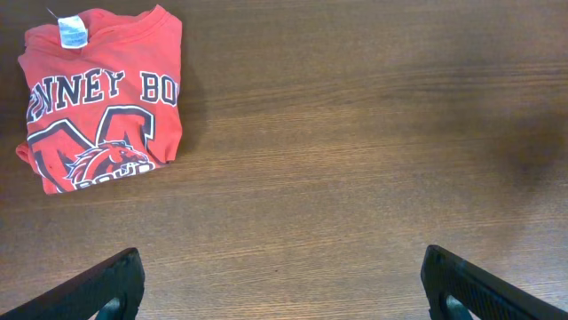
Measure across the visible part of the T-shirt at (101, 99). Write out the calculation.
Real size ≈ 15.4 cm
Endpoints: (30, 99), (177, 99)
Size in the image = 177 - 30 = 147 px
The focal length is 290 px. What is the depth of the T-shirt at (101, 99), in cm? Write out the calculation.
Depth = focal length * real size / size in the image = 290 * 15.4 / 147 = 30.4 cm
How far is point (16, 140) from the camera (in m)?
0.35
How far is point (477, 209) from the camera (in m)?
0.32
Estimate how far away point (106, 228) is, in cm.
31.6
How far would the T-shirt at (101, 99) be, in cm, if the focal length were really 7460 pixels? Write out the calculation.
Depth = focal length * real size / size in the image = 7460 * 15.4 / 147 = 781.5 cm
